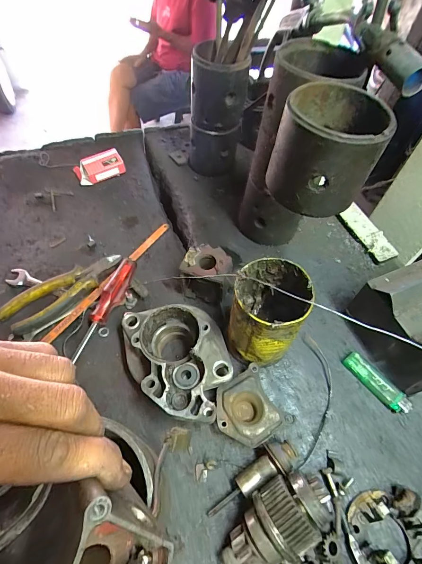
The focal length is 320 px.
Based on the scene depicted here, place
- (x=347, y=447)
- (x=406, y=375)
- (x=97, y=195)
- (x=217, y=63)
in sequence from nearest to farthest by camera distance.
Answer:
(x=347, y=447) → (x=406, y=375) → (x=217, y=63) → (x=97, y=195)

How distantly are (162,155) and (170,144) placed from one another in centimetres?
3.1

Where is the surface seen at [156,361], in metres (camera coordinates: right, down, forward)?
(-0.054, 0.078, 0.310)

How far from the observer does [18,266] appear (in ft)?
1.439

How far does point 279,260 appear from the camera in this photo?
1.014ft

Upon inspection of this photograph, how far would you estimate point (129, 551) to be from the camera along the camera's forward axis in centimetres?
16.3

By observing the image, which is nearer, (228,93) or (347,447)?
(347,447)

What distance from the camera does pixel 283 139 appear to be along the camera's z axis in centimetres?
27.2

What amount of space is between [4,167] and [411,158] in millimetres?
701

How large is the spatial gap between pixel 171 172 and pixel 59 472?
1.657 ft

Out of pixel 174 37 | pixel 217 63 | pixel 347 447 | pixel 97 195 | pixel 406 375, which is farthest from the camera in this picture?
pixel 174 37

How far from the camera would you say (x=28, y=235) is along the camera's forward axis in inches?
18.46

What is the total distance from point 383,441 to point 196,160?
473mm

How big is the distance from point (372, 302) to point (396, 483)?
0.588ft

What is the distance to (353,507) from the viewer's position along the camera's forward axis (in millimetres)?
291

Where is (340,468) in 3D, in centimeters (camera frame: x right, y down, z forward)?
(12.4, 17.9, 30.4)

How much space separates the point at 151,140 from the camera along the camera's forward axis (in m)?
0.580

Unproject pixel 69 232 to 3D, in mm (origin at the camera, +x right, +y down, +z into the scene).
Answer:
(-213, -74, 475)

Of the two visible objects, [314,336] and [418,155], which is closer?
[314,336]

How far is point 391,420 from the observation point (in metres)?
0.341

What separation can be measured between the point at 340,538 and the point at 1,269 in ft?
1.613

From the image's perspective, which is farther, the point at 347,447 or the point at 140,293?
the point at 140,293

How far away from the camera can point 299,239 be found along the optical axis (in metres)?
0.478
